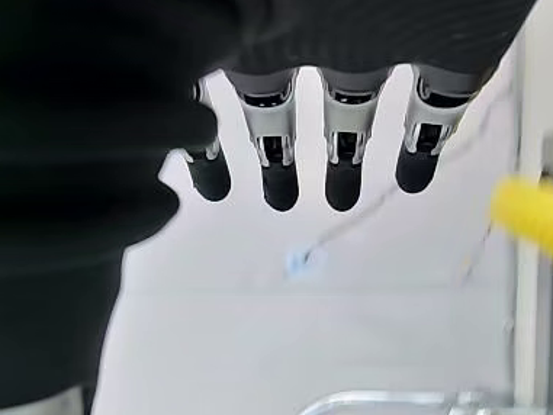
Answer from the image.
The range from the camera to pixel <344, 32> is 3.5 inches.
The camera sees pixel <457, 66> at a depth of 4.1 inches.
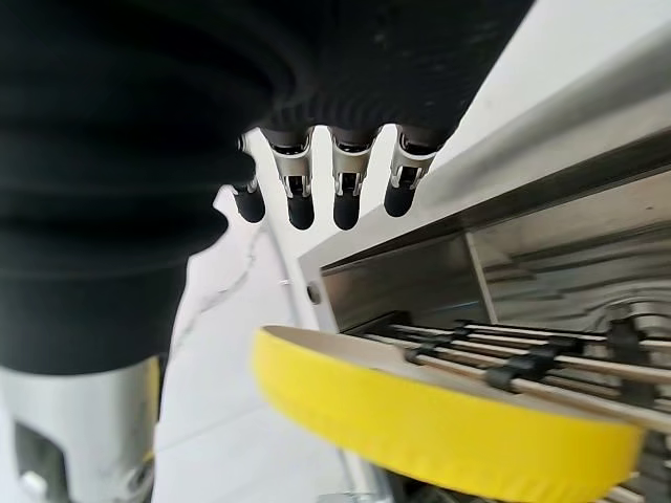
The range from the camera to pixel <356, 112> is 3.6 inches.
The camera sees pixel <328, 341> at a depth of 8.8 inches.
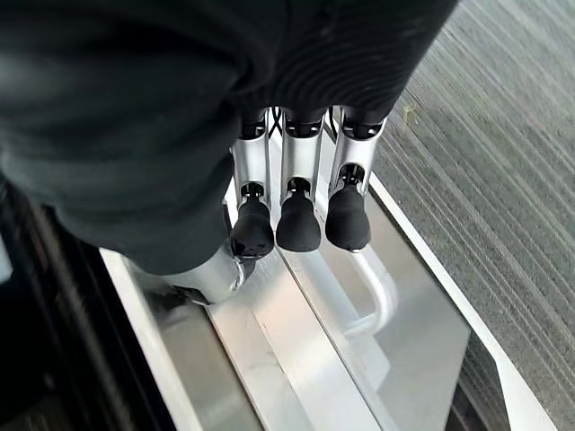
The range from the camera to pixel <224, 120> is 2.8 inches.
The camera sees pixel <553, 79> at a depth of 17.9 inches.
